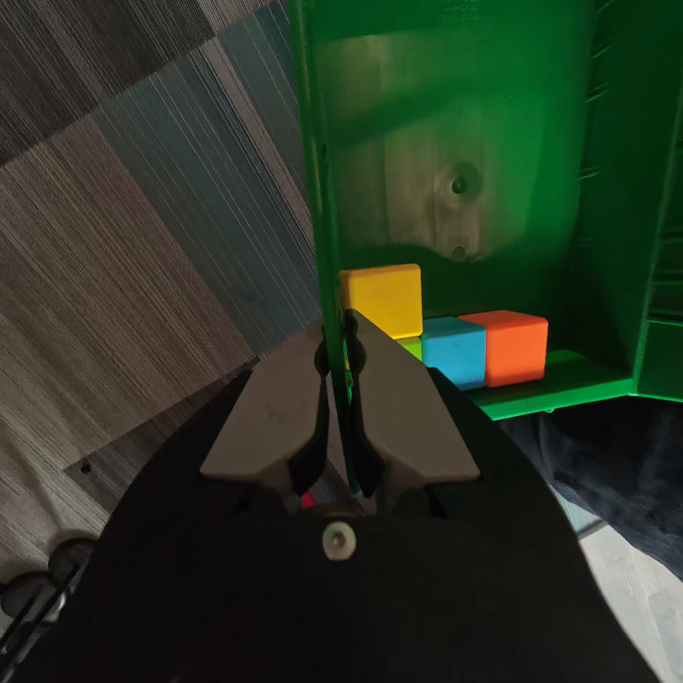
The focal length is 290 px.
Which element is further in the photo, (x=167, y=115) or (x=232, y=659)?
(x=167, y=115)

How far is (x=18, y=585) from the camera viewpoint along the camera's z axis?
47.44 inches

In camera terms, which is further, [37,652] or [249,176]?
[249,176]

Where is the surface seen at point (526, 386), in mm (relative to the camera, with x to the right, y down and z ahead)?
(122, 30, 190)

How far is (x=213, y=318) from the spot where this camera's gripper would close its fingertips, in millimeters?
1053

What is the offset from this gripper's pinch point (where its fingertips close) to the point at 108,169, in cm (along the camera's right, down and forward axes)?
(-75.5, -54.3, 77.6)

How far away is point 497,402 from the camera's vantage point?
0.18 metres

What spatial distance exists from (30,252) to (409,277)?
136.6 cm

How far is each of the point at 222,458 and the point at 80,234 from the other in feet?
4.25

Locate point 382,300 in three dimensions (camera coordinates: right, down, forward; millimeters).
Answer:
(23, -23, 163)

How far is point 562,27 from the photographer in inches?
6.84

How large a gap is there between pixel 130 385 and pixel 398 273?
1286mm

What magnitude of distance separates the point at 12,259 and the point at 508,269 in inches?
57.00

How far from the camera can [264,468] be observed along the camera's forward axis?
0.213ft

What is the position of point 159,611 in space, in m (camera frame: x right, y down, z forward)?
(-0.027, 0.040, 0.042)

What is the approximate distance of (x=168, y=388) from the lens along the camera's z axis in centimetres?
112.7

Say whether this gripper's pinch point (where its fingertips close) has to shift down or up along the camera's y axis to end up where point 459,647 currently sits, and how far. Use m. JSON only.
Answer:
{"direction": "down", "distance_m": 0.057}

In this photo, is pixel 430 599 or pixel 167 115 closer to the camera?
pixel 430 599

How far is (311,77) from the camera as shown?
9.3cm

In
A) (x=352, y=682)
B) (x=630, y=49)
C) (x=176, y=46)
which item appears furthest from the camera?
(x=176, y=46)

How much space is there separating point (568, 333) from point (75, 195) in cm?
134.8

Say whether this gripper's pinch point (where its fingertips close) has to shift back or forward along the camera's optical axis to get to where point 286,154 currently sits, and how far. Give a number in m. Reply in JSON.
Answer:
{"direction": "forward", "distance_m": 0.827}

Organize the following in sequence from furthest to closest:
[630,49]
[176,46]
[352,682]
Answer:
[176,46], [630,49], [352,682]

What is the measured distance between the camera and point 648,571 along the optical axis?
169.1cm

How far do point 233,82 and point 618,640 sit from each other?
1286 millimetres

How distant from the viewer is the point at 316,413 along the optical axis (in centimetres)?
7.9

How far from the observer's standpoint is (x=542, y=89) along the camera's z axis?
18.6 cm
